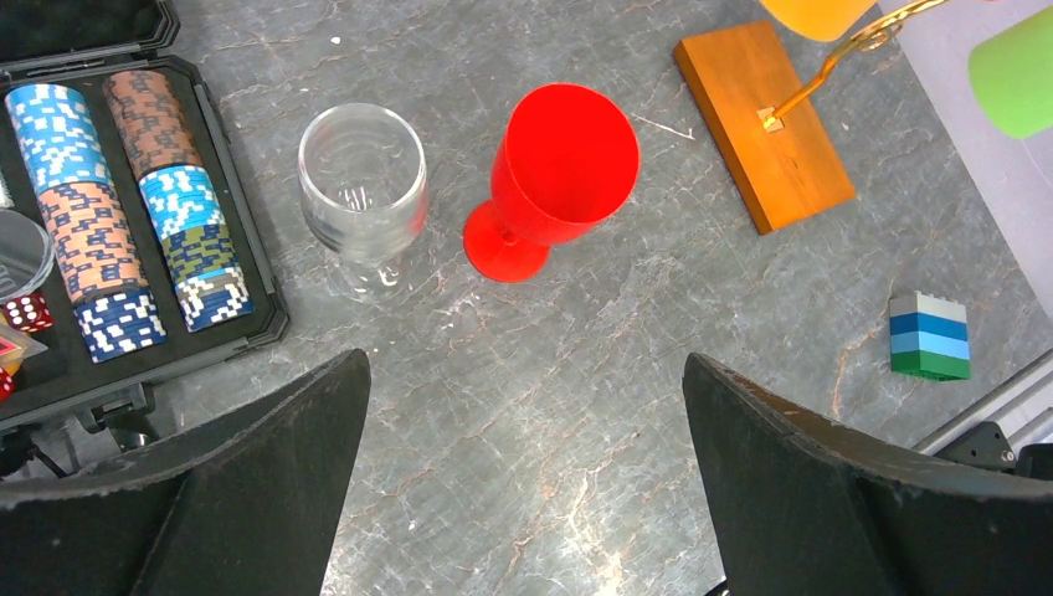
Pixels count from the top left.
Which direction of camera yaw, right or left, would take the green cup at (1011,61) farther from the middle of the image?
left
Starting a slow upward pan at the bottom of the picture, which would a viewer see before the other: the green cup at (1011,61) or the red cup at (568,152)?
the red cup
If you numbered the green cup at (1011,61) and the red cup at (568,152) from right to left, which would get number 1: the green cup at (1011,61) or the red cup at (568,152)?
the green cup
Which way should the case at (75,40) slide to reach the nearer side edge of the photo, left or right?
left
